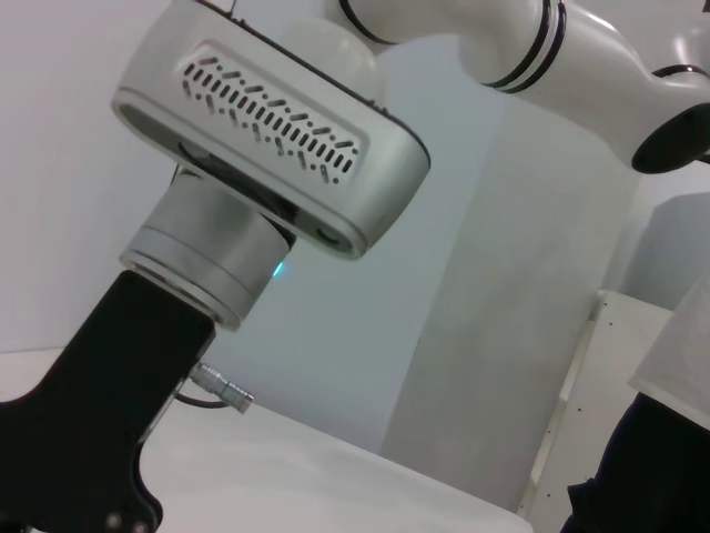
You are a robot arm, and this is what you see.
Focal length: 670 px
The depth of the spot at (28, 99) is 64.8 centimetres.
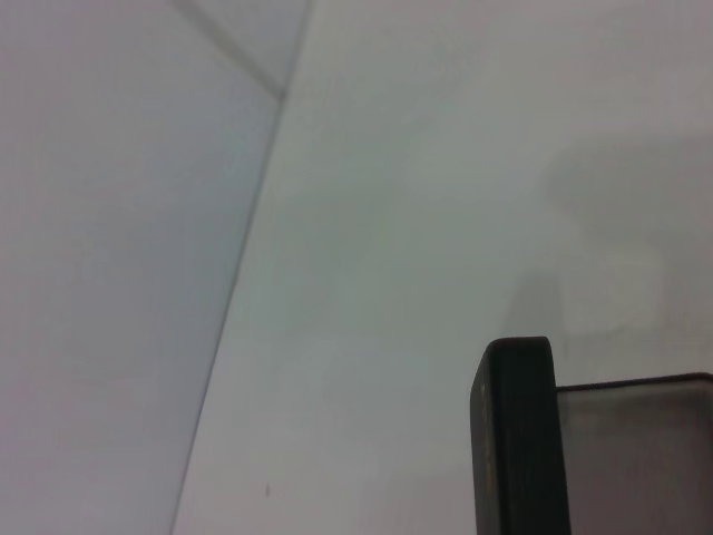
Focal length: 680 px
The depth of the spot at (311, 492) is 38.8 centimetres.
